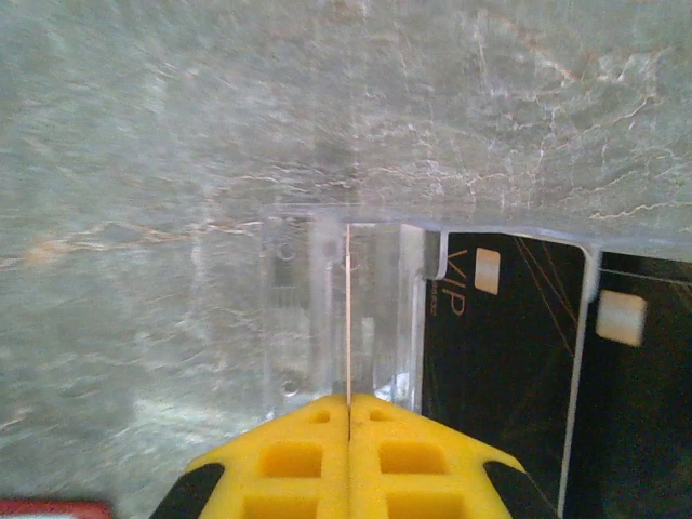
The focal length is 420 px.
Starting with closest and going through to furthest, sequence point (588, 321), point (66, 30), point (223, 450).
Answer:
point (223, 450) → point (588, 321) → point (66, 30)

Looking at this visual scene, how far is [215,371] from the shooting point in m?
0.18

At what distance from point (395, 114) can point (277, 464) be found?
0.14 m

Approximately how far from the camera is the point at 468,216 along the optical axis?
180 millimetres

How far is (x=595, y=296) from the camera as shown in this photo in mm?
95

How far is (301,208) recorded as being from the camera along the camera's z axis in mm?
174

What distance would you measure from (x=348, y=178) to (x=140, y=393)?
0.13m

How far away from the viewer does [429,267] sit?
0.400 feet

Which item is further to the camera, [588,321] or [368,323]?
[368,323]

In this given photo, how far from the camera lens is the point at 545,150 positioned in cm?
17.7

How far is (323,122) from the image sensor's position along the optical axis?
168 millimetres

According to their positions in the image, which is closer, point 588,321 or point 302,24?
point 588,321

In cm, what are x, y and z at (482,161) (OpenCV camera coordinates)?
(5.5, -3.9, 17.6)

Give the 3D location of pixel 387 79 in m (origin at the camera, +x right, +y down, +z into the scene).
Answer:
(0.015, -0.070, 0.167)

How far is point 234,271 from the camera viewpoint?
177 millimetres

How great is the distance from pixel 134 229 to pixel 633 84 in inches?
8.44

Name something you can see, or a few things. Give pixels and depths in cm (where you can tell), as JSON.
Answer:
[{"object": "black shiny credit cards", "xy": [503, 357], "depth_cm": 10.5}, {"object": "clear plastic rack", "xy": [324, 314]}]

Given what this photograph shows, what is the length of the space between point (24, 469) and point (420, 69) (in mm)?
243
